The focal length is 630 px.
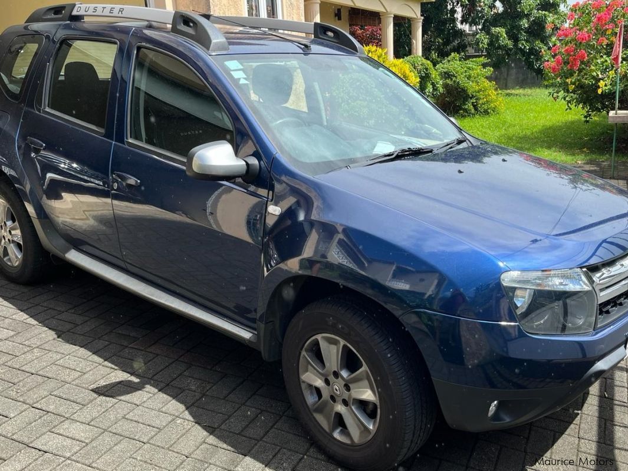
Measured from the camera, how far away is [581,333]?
2427mm

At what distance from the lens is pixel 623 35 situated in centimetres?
1005

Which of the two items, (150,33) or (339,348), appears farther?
(150,33)

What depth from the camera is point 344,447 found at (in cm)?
281

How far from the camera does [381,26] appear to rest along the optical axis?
19.8m

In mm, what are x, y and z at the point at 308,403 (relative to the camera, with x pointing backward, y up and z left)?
(-2926, -782, 28)

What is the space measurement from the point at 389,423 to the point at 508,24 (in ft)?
78.8

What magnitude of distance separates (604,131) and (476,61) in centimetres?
598

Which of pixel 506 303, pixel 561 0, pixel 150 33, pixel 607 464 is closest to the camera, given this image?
pixel 506 303

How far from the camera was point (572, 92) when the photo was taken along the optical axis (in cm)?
1041

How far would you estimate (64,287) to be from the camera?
16.0ft

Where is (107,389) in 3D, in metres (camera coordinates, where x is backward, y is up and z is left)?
(-3.47, -0.85, 1.14)

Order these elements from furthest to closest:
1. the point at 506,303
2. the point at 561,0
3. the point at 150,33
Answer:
the point at 561,0 → the point at 150,33 → the point at 506,303

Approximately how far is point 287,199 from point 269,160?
0.75ft

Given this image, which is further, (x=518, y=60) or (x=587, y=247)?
(x=518, y=60)

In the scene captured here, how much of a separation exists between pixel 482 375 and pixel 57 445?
2016 millimetres

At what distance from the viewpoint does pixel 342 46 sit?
4.23m

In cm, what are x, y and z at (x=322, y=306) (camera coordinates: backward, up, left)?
(-271, -31, -4)

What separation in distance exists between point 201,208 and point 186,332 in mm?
1316

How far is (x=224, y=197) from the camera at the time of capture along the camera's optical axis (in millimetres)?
3063

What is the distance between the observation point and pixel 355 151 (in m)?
3.21

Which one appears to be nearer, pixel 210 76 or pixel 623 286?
pixel 623 286

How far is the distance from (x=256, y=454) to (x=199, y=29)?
2.19m
